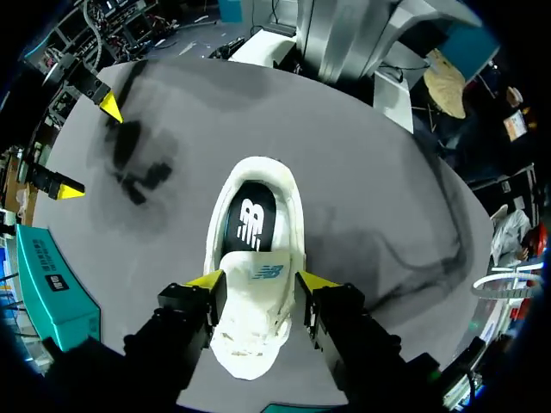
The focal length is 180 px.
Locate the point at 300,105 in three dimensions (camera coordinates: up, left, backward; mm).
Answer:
(176, -57, -283)

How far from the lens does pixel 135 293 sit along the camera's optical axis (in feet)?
0.740

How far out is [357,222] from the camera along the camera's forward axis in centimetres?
25.1

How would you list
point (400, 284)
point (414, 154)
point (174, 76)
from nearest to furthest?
point (400, 284)
point (414, 154)
point (174, 76)

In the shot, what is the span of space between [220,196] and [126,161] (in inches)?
10.09

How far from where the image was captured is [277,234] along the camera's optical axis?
208 mm

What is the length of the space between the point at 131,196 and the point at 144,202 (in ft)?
0.118

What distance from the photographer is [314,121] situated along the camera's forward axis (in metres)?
0.277

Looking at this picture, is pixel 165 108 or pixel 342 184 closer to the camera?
pixel 342 184

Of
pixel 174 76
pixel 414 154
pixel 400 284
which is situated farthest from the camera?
pixel 174 76

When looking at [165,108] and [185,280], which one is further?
[165,108]

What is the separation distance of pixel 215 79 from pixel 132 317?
49.1 centimetres

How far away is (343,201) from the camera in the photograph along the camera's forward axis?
256 millimetres

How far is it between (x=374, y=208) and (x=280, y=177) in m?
0.194

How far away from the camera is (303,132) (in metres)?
0.274

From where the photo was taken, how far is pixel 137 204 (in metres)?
0.252

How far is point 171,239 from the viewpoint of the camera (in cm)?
24.4

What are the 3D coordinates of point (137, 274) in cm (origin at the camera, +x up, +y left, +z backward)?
(-11.5, 22.1, -23.2)

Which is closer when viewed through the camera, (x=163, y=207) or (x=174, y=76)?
(x=163, y=207)

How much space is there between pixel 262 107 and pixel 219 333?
0.337m

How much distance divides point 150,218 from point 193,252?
0.094 metres

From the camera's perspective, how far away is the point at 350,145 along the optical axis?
0.271 m

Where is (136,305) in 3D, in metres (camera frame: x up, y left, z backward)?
(-0.175, 0.233, -0.222)
